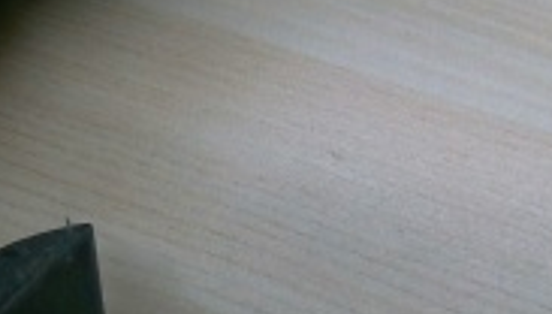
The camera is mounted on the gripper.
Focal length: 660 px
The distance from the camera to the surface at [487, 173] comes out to 108 mm.
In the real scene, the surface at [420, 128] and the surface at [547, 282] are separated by 34 mm, point to point.
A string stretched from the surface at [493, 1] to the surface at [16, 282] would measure 101 mm.
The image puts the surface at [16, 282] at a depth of 67 mm.
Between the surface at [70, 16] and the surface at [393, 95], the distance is 65 mm.
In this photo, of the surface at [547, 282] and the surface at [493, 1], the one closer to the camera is the surface at [547, 282].
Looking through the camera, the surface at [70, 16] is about 137 mm away.
